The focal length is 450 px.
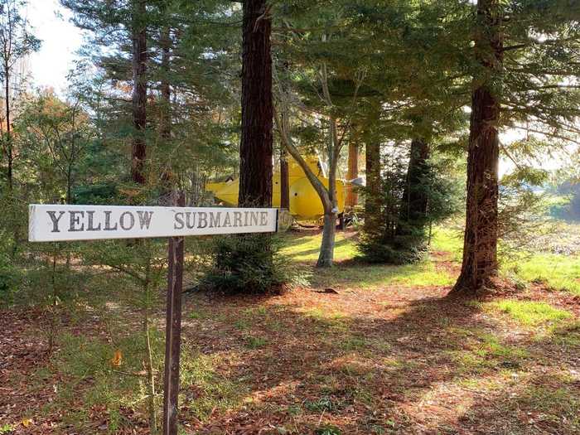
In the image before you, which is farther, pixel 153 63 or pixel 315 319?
pixel 153 63

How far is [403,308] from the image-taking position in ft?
21.8

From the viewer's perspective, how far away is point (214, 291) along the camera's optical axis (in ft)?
23.4

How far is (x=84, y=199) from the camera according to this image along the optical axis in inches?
404

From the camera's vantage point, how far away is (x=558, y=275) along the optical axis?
8633mm

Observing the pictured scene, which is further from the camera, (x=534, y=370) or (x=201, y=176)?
(x=201, y=176)

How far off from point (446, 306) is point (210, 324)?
3.50 m

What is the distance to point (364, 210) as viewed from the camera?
1220cm

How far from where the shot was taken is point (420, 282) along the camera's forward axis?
9.03m

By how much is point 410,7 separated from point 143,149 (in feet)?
24.5

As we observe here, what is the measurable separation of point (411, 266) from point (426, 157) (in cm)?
299

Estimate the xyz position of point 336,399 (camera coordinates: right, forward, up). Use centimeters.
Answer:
(35, 333, -135)

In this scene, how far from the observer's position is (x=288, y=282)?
23.7 feet

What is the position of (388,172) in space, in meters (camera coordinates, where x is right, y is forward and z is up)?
(2.65, 12.10, 1.21)

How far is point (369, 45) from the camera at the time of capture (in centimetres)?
611

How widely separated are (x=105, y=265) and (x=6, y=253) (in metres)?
3.93

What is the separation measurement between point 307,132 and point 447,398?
8862 millimetres

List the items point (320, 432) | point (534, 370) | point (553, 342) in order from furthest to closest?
point (553, 342)
point (534, 370)
point (320, 432)

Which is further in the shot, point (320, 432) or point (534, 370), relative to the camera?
point (534, 370)

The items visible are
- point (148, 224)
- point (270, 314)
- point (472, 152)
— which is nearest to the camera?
point (148, 224)

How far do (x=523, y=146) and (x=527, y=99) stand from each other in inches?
66.4

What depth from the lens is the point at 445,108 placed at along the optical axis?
21.9 feet

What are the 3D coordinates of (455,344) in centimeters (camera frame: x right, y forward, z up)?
(180, 488, -138)
